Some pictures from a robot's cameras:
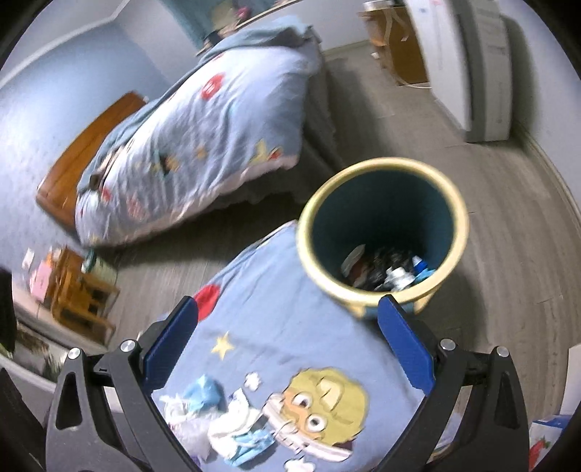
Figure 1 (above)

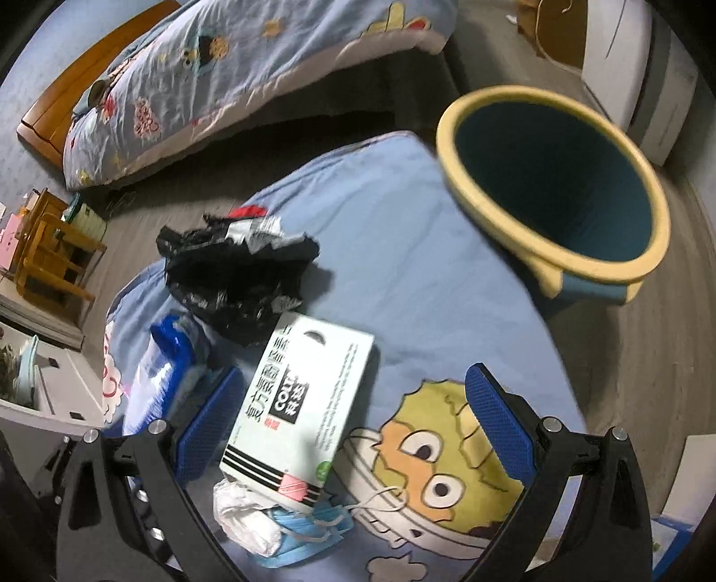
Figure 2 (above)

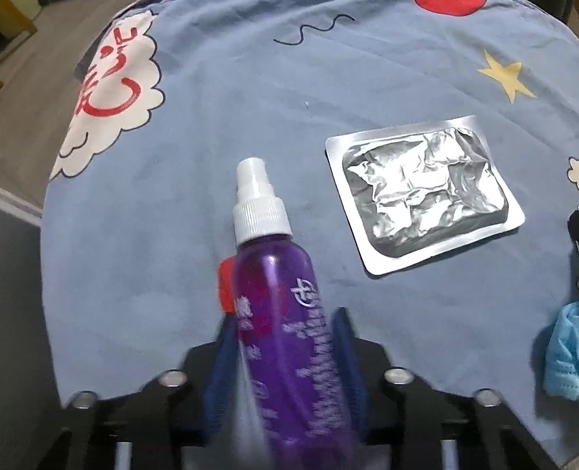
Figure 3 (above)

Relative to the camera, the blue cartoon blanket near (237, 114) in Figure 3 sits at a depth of 15.2 cm.
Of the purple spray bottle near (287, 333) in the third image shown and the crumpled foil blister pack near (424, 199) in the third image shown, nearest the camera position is the purple spray bottle.
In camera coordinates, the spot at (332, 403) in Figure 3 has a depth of 9.3 cm.
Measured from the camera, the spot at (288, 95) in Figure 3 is 15.6 cm away.
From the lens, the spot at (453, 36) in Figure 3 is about 17.2 cm away.
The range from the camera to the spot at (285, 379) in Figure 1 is 27.0 cm.
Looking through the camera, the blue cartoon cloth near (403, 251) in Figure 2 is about 21.4 cm away.
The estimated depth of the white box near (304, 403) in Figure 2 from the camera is 16.3 cm.
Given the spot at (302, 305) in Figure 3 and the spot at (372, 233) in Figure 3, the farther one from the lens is the spot at (372, 233) in Figure 3.
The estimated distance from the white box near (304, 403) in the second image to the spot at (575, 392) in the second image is 42.2 cm.
